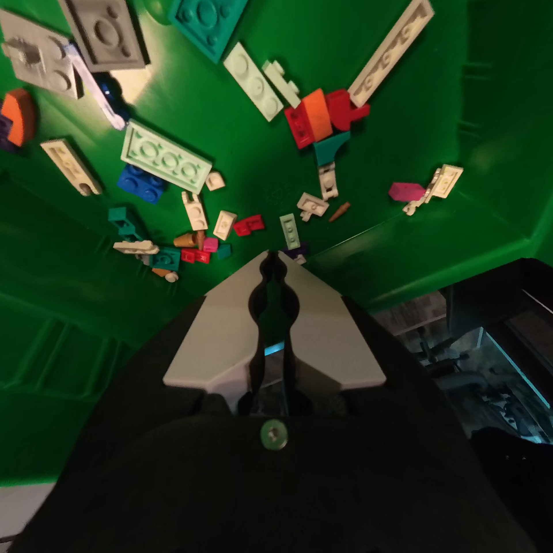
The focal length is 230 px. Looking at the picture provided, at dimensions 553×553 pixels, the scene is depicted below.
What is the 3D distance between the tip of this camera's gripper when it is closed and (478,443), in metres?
0.235

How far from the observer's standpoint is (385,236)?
14.5 centimetres

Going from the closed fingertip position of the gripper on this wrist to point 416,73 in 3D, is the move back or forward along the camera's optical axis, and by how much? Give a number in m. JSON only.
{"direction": "back", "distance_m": 0.059}

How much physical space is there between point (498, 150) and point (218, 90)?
120 millimetres

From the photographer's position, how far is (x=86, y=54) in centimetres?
6.8

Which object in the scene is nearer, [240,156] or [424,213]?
[240,156]

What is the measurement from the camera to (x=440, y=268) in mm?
122

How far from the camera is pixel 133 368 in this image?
2.66 inches

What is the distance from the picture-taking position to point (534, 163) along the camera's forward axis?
90 mm

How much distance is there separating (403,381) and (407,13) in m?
0.117

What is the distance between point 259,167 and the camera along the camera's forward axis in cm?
11.1

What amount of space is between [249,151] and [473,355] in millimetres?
3564

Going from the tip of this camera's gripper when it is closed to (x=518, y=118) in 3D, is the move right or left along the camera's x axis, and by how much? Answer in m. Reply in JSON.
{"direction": "right", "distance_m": 0.090}

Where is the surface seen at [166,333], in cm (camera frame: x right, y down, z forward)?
(-3.7, 1.9, 7.9)

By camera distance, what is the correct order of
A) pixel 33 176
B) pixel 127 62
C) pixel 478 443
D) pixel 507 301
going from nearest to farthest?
pixel 127 62, pixel 33 176, pixel 478 443, pixel 507 301

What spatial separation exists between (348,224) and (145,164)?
0.369ft

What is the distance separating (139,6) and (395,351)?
130mm

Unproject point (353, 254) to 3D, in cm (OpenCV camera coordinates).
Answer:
(5.0, -1.4, 14.9)

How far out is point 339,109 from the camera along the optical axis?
92mm

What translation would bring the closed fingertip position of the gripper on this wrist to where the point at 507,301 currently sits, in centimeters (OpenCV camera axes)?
(34.7, 5.3, 19.6)

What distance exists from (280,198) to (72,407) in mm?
128

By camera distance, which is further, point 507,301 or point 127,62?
point 507,301

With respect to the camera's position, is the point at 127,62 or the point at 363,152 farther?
the point at 363,152

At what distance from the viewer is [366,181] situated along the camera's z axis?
0.126 meters

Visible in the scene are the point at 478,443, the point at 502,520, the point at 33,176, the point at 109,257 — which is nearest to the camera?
the point at 502,520

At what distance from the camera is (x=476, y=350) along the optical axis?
2655mm

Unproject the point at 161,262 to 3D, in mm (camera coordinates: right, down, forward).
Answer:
(-70, -8, 142)
